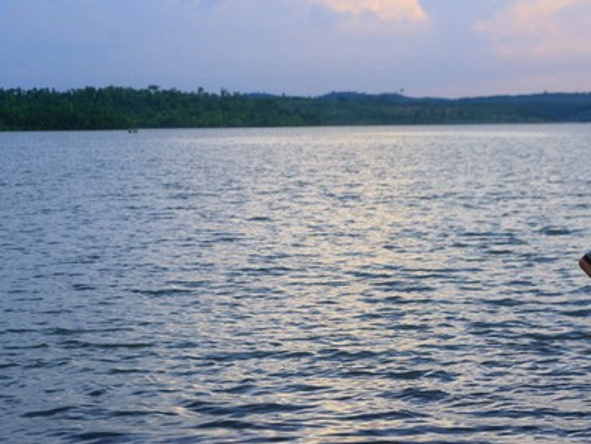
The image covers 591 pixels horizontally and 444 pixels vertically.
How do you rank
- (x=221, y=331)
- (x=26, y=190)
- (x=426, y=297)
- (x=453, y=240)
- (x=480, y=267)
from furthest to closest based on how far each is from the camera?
1. (x=26, y=190)
2. (x=453, y=240)
3. (x=480, y=267)
4. (x=426, y=297)
5. (x=221, y=331)

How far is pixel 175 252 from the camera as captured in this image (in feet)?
89.4

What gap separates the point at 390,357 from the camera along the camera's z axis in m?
14.0

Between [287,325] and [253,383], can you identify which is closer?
[253,383]

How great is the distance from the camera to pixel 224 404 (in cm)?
1182

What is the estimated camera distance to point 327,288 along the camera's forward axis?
2067 centimetres

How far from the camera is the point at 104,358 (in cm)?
1444

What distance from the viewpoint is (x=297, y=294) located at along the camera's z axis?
19.9m

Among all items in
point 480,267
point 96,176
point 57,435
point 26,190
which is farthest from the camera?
point 96,176

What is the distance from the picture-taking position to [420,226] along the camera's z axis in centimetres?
3344

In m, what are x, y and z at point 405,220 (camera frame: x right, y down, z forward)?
(3.63, -0.05, 35.63)

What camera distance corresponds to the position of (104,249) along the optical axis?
92.2 feet

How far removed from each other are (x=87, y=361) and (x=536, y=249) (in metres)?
15.3

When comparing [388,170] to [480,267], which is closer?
[480,267]

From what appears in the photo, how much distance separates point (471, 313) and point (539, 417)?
6624mm

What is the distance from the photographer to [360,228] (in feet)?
110

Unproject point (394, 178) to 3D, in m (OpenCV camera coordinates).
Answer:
(5.98, -2.63, 64.97)

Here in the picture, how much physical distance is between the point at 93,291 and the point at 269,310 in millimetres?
4169

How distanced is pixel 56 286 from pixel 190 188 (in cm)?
3497

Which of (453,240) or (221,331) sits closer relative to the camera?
(221,331)

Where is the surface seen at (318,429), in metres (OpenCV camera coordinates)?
(0.22, 2.03, 10.64)

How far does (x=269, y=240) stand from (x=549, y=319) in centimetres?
1421

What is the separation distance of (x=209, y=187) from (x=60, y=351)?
42585 mm
